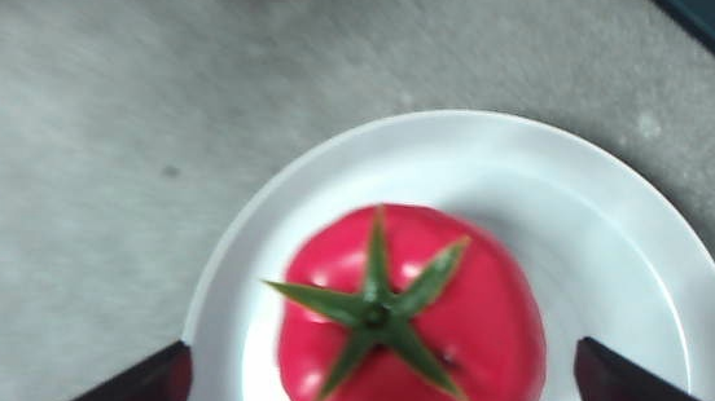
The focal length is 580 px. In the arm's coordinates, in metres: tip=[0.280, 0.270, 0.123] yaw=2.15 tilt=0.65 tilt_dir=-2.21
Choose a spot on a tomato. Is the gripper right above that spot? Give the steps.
Tomato: at (408, 338)
Spot straight below the gripper: (415, 358)
Error right in the picture ~ -0.002 m
Error up in the picture ~ 0.006 m
Picture right, in the arm's axes = (cos(yaw), sin(yaw)) = (cos(2.15), sin(2.15)) = (-0.547, 0.837)
Picture up, in the arm's axes = (-sin(yaw), cos(yaw)) = (-0.837, -0.547)
Move = error right * picture right + error up * picture up = -0.002 * (-0.547, 0.837) + 0.006 * (-0.837, -0.547) = (-0.004, -0.005) m
Target = tip + move = (0.280, 0.270) + (-0.004, -0.005) = (0.276, 0.265) m
Length of the move = sqrt((-0.004)**2 + (-0.005)**2) = 0.006 m
Lined up (within 0.02 m)? 0.006 < 0.02, so yes
